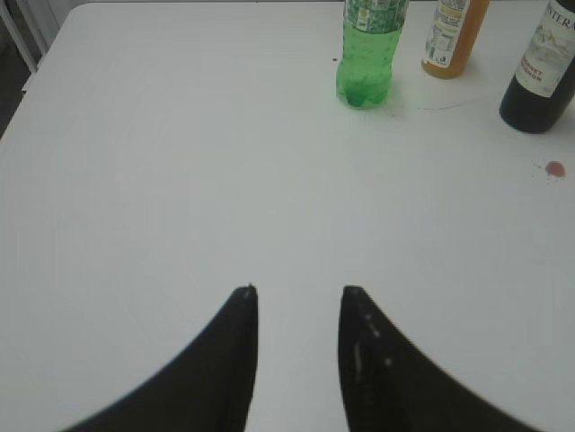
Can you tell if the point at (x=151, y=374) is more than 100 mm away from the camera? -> yep
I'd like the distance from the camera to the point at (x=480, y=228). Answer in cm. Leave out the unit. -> 37.2
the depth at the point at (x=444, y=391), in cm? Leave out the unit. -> 7.1
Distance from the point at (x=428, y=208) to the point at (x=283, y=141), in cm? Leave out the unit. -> 14.7
